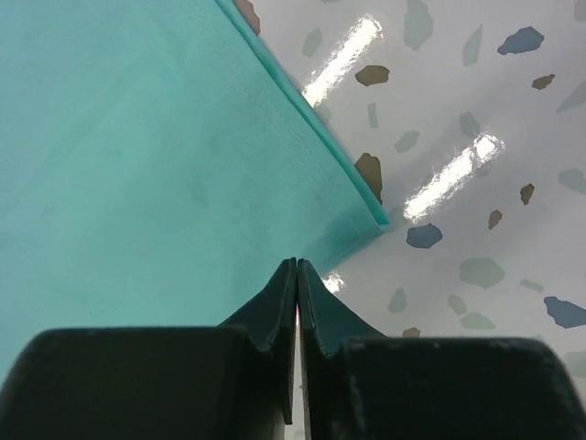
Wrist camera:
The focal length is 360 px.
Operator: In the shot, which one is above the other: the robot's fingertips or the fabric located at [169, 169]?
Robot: the fabric located at [169, 169]
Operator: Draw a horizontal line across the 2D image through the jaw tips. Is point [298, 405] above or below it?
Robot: below
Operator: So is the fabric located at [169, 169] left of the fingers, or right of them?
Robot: left
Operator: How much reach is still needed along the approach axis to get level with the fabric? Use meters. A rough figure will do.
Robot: 0.06 meters
